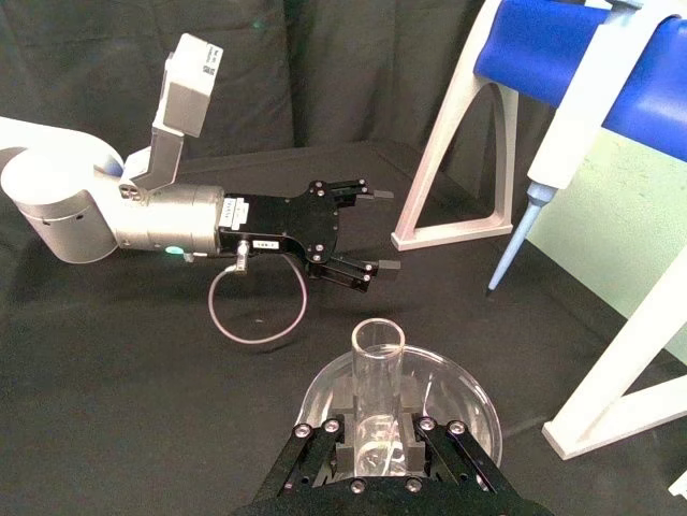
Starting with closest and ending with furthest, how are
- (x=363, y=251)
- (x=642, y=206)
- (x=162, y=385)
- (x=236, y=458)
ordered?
(x=236, y=458) → (x=162, y=385) → (x=363, y=251) → (x=642, y=206)

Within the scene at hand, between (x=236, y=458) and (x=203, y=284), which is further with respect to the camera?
(x=203, y=284)

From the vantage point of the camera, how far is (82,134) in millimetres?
355

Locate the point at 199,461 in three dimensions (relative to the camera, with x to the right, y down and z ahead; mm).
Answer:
(-104, 147, 303)

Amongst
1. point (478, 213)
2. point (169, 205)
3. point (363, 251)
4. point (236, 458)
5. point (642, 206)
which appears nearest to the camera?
point (236, 458)

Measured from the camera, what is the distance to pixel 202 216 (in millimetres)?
331

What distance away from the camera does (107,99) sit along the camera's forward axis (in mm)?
657

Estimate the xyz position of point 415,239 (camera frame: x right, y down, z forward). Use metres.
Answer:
(0.091, -0.025, 0.529)

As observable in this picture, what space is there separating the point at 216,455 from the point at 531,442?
0.241 meters

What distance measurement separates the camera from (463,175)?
87.3cm

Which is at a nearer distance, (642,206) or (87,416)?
(87,416)

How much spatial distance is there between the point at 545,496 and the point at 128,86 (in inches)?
29.06

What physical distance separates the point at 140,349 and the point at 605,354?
37.7 cm

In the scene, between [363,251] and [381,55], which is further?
[381,55]

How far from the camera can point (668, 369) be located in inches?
15.14

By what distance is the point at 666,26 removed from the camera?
0.256 metres

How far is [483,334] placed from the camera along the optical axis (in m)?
0.417

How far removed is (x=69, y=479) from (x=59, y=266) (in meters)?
0.274

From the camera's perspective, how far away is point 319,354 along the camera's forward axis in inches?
15.27

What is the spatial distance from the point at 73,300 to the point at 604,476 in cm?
50.1

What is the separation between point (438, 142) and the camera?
0.457 metres

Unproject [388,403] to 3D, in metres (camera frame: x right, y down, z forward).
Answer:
(0.016, 0.050, 0.146)

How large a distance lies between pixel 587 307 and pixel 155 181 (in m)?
0.435
